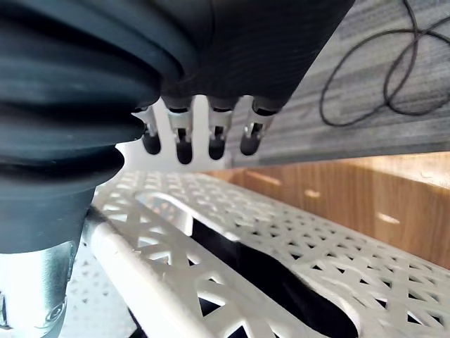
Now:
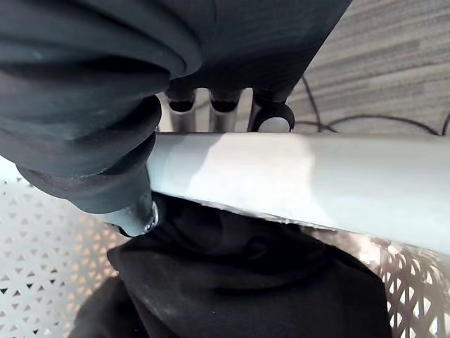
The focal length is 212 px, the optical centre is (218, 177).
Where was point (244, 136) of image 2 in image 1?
moved
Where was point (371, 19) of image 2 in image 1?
out of view
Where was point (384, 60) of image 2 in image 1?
out of view
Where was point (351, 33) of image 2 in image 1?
out of view
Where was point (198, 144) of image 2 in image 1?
moved
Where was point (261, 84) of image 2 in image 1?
on the gripper
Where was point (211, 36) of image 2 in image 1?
on the gripper
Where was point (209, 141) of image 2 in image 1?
moved
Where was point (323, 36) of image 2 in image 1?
on the gripper
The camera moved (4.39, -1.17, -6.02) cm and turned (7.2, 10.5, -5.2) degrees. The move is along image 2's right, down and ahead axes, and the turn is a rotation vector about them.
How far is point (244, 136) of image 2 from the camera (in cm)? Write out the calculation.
In image 1: it moved, so can't triangulate
Depth ≈ 7.9 cm
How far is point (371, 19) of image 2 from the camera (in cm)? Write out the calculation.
In image 1: out of view, so can't triangulate
Depth ≈ 48.4 cm
